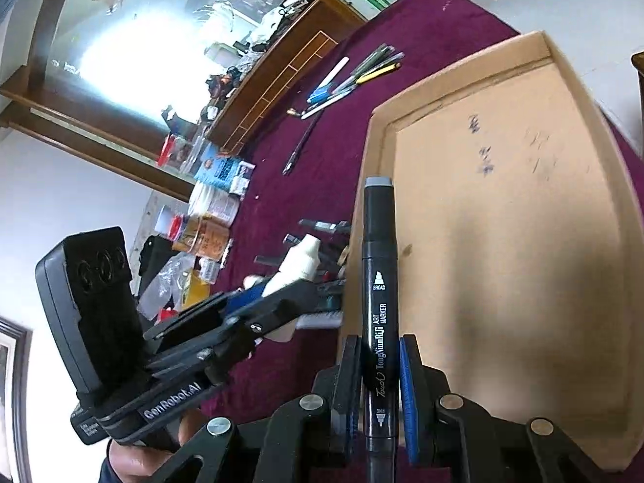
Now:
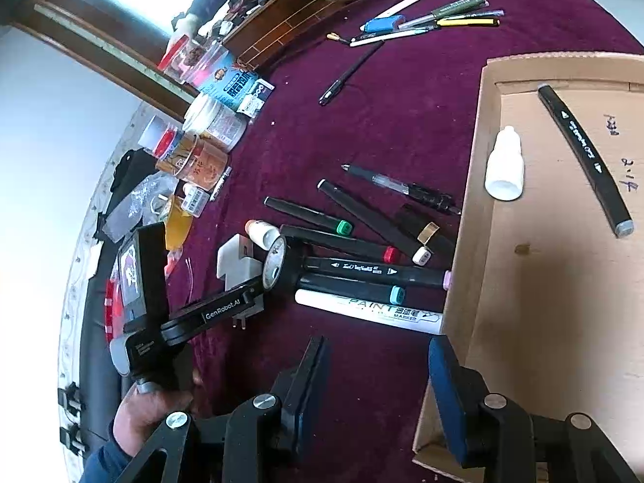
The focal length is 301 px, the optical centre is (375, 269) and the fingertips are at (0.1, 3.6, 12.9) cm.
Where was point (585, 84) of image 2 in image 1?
[454, 96]
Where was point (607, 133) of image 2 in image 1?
[469, 132]
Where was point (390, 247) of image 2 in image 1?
[326, 271]
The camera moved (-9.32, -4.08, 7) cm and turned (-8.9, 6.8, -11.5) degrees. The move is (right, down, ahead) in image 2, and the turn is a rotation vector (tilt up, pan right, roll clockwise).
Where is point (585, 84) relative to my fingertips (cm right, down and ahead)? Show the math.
Same point in image 1: (454, 96)
Lens distortion: too large to triangulate
Estimated depth ≈ 17.1 cm
Right of the camera ≈ 17.7 cm
Down from the camera ≈ -15.7 cm
From the fingertips = (right, down, depth) - fingertips = (17.7, -15.7, 17.1) - (0.1, 3.6, 12.9) = (17.6, -19.3, 4.2) cm
Between the fingers? no
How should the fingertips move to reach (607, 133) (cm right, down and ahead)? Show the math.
Same point in image 1: (469, 132)
Lens distortion: too large to triangulate
Estimated depth ≈ 16.0 cm
Right of the camera ≈ 17.6 cm
Down from the camera ≈ -10.3 cm
From the fingertips = (right, down, depth) - fingertips = (17.6, -10.3, 16.0) - (0.1, 3.6, 12.9) = (17.5, -13.9, 3.1) cm
Between the fingers? no
